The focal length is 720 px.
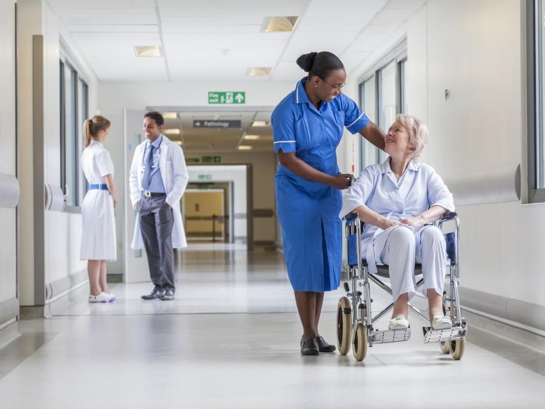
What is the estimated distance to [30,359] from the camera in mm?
3568

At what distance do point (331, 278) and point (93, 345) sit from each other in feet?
4.56

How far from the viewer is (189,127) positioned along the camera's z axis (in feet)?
46.9

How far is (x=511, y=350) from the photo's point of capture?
374 centimetres

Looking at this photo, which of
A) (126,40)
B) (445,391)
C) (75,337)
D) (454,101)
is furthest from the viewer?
(126,40)

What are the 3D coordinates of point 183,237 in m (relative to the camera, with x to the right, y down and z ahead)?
(-0.83, 0.30, 6.68)

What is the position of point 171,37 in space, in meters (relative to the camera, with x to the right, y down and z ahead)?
(-1.01, -1.67, 7.21)

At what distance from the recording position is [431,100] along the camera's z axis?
584 centimetres

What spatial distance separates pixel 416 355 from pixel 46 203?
326 cm

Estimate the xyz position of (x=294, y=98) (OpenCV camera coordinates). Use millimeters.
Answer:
(112, -527, 3589)

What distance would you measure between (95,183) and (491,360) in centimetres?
398

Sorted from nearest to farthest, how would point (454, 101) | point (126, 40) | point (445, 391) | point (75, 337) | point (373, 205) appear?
point (445, 391) < point (373, 205) < point (75, 337) < point (454, 101) < point (126, 40)

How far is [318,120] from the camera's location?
360 cm

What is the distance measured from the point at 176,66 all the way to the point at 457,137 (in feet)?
14.5

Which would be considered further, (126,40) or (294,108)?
(126,40)

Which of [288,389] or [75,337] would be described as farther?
[75,337]

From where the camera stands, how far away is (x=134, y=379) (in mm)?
3048

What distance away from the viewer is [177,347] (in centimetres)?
385

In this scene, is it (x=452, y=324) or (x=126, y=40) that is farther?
(x=126, y=40)

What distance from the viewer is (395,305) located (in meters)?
3.19

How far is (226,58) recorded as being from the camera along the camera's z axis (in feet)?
27.0

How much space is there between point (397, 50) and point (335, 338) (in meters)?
3.85

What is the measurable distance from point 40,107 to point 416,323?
3169 millimetres
